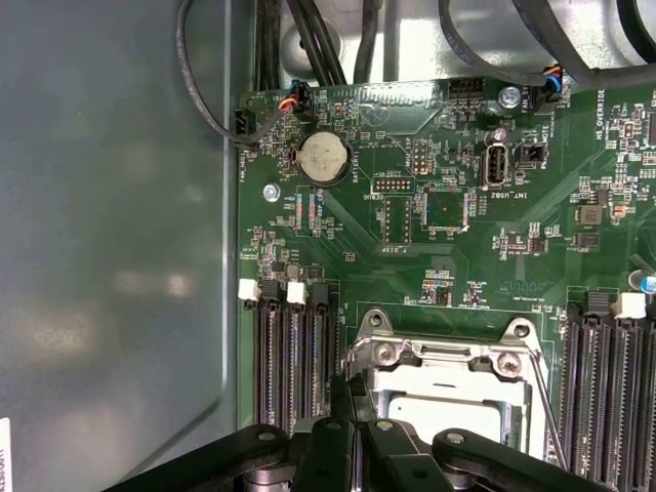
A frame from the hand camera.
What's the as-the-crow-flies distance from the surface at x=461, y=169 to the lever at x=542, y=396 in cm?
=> 8.8 cm
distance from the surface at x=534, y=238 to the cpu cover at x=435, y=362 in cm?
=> 6.0 cm
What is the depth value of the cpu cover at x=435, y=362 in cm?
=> 15.6 cm
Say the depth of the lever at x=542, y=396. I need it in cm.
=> 14.3 cm
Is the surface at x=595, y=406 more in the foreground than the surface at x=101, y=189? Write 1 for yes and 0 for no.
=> 0
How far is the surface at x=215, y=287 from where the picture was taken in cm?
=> 17.1 cm
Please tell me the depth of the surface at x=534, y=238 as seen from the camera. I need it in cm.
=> 15.1 cm
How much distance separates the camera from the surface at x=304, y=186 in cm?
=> 17.2 cm
